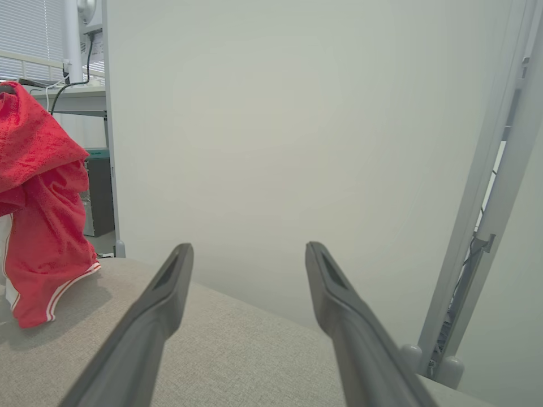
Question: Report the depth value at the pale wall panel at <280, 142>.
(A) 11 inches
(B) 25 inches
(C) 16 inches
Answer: (B) 25 inches

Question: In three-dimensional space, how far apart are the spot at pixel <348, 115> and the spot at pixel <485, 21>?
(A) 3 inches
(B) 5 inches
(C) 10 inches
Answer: (C) 10 inches

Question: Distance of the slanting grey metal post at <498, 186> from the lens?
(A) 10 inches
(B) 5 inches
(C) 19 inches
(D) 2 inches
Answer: (C) 19 inches

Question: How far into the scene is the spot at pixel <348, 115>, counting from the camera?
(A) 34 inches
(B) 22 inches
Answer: (B) 22 inches

